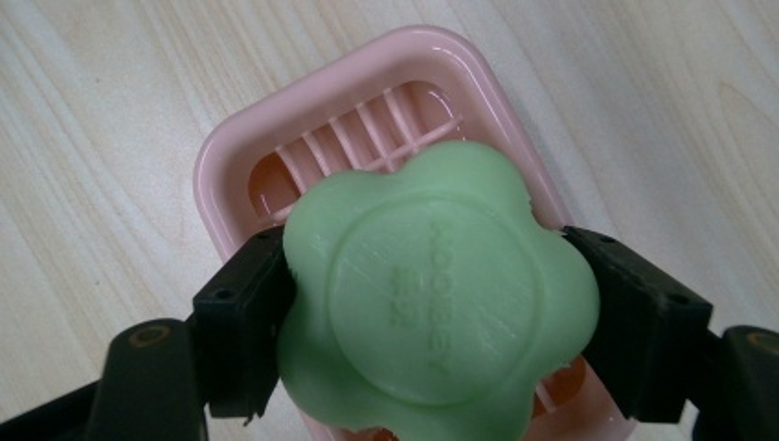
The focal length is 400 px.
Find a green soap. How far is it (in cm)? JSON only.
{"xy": [445, 311], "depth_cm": 6.8}
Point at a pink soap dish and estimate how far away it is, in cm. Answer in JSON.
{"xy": [406, 96], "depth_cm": 11.1}
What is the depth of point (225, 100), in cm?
13.6
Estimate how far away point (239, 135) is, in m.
0.10
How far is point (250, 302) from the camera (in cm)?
6.7
